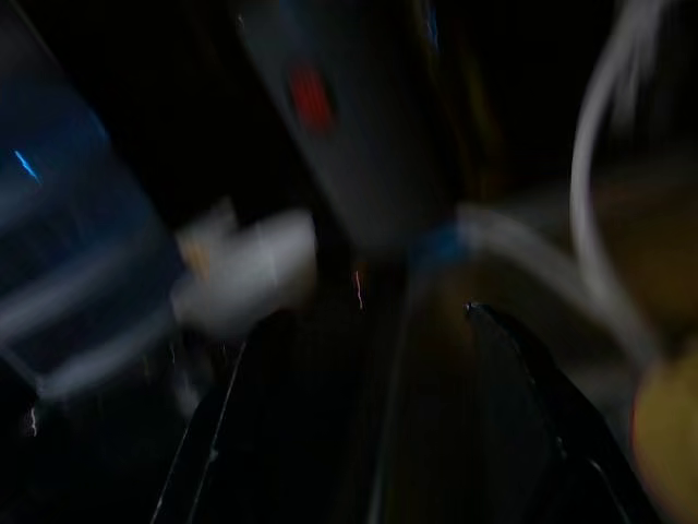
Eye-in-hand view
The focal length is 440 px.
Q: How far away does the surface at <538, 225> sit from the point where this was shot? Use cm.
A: 43.0 centimeters.
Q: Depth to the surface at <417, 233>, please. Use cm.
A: 44.3 centimeters.
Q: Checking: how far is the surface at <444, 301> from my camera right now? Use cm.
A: 43.3 centimeters.
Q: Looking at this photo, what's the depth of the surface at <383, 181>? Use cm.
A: 41.2 centimeters.
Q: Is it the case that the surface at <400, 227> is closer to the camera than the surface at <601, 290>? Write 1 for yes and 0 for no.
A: 0
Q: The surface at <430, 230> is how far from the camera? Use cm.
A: 44.6 centimeters.
